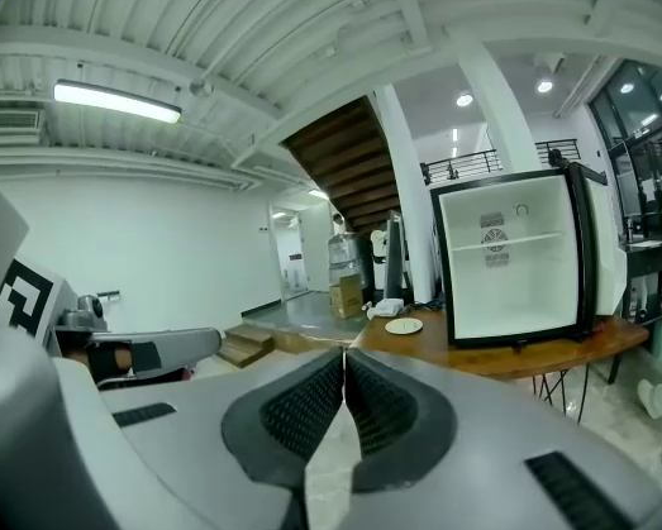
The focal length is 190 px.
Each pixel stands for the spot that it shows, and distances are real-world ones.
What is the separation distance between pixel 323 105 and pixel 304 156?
1210mm

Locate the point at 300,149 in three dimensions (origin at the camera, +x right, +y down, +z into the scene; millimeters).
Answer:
(-576, -2105, 3169)

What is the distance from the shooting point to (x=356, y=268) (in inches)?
127.74

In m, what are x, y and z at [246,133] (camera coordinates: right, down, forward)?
(-1.475, -2.225, 2.736)

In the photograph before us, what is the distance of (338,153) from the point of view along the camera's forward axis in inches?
123.94

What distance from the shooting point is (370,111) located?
2.290 metres

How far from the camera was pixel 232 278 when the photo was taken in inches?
158.72

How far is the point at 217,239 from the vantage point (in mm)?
3778

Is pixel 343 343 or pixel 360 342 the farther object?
pixel 343 343

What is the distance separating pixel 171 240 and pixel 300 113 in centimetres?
316.3

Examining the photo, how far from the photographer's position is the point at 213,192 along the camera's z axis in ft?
12.065

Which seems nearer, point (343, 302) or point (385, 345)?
point (385, 345)

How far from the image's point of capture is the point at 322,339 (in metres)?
2.504

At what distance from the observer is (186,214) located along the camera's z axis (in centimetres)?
325.4

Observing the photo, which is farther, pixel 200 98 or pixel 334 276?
pixel 334 276

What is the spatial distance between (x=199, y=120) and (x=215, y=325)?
3757 mm

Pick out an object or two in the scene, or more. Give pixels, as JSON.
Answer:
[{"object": "fridge", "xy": [517, 259]}]

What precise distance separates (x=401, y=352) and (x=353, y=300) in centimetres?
226.4
